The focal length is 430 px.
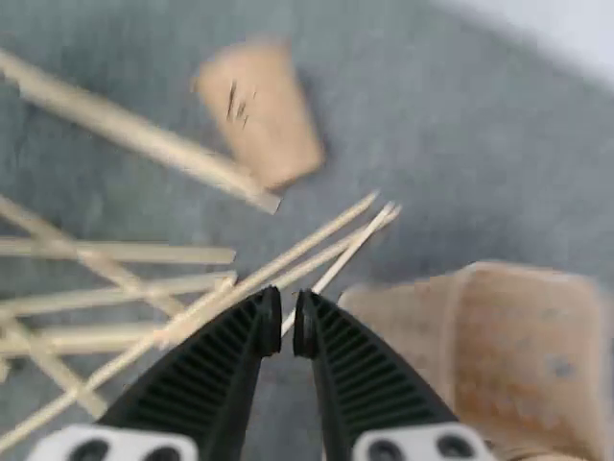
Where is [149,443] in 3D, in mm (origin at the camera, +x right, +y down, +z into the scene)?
(-28, 35, 72)

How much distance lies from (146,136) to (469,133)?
0.271m

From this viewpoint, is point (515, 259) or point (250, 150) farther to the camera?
point (515, 259)

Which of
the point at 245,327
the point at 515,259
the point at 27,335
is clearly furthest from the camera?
the point at 515,259

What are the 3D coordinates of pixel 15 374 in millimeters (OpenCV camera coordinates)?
(-188, 89, 270)

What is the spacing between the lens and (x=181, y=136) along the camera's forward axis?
0.332 m

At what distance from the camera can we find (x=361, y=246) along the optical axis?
337 mm

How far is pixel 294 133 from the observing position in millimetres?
293

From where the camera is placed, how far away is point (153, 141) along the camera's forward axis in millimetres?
324

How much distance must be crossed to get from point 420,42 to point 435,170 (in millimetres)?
127

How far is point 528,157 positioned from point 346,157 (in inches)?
6.73

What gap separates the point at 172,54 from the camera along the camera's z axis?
35.4 centimetres

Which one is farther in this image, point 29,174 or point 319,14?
point 319,14

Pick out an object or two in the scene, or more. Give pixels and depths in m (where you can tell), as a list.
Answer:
- back cup (260, 109): 0.286 m
- basket (508, 356)

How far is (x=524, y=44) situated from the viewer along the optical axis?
427 mm

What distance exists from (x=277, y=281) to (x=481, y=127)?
0.759ft

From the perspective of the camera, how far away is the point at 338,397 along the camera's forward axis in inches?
3.55

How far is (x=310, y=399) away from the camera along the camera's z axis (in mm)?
303
